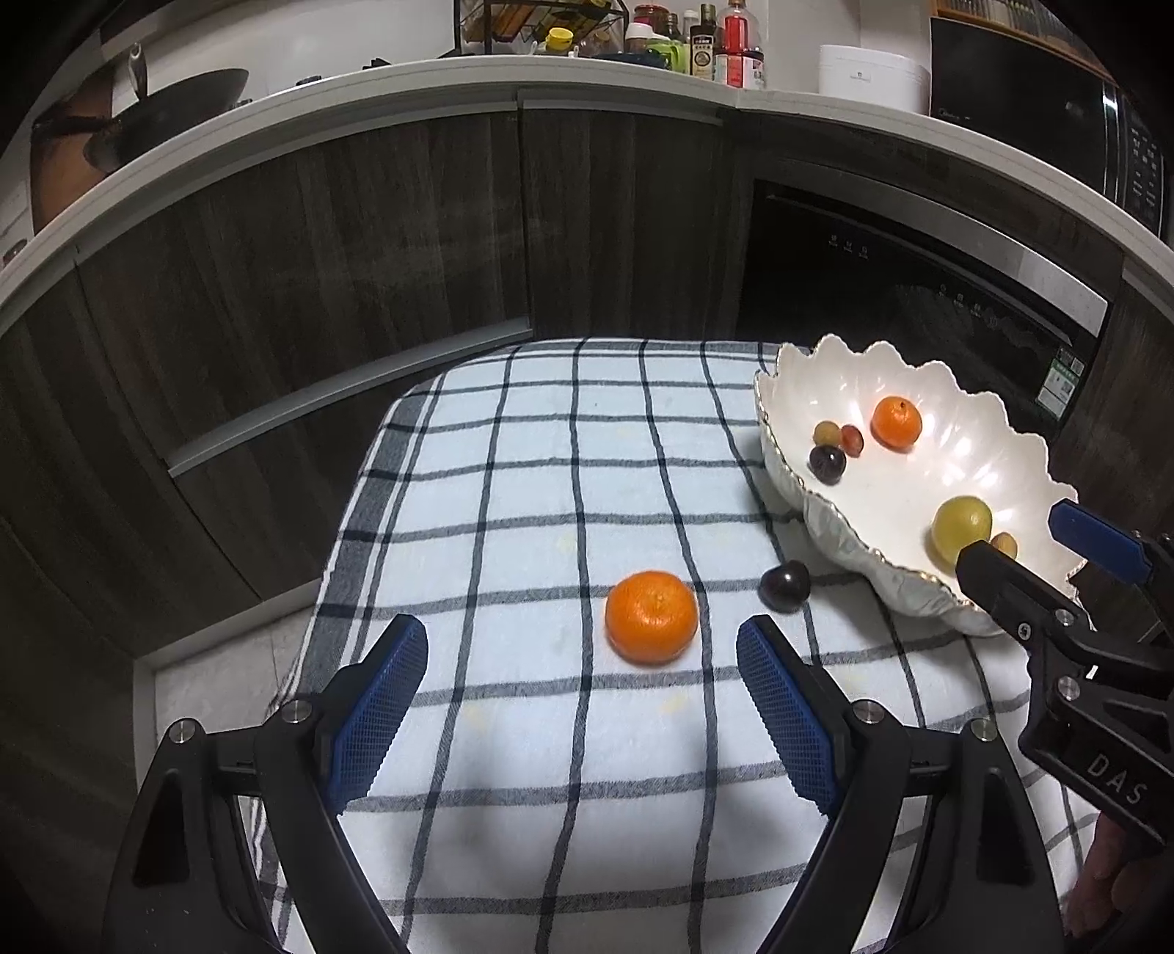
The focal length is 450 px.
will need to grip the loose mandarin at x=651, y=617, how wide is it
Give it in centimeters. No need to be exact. 4 centimeters.
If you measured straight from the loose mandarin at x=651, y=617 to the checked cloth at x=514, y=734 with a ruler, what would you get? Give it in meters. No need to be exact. 0.08 meters.
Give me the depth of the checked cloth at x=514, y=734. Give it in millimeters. 182 millimeters.
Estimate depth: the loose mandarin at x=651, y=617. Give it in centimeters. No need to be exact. 19 centimeters.
